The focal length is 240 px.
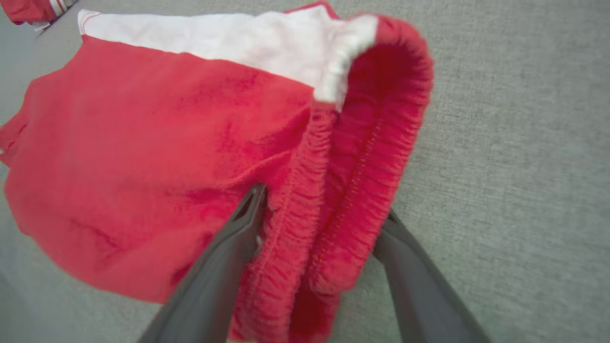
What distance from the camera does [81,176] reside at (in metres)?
0.151

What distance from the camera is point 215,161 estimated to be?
115 millimetres

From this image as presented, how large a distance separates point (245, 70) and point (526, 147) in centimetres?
13.3

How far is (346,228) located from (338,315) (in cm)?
4.1

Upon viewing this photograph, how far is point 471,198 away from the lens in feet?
0.308

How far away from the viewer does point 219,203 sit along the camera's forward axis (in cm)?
11.4

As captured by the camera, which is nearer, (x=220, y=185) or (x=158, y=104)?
(x=220, y=185)

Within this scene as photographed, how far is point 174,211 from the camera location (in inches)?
4.77

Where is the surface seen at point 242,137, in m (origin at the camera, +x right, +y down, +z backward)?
(-0.030, -0.016, -0.115)

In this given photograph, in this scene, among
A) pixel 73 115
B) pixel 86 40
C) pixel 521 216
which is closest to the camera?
pixel 521 216

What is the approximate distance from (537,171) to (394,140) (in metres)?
0.065

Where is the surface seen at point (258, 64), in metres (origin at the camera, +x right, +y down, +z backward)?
(-0.024, -0.054, -0.121)

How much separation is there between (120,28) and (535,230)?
0.288 metres

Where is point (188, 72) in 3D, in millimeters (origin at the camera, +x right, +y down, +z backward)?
(-70, -58, -139)

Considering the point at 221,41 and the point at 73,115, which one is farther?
the point at 73,115

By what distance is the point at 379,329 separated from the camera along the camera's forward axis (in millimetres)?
90

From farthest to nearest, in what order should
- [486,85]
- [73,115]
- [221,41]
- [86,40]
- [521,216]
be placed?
1. [86,40]
2. [73,115]
3. [221,41]
4. [486,85]
5. [521,216]

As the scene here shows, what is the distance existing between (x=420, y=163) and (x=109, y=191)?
17.2 centimetres

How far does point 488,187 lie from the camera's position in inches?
3.68

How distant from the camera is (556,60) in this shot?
0.339 ft

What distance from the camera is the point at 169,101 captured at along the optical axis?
0.140 m

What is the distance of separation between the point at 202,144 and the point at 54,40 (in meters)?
0.355

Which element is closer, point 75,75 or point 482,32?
point 482,32
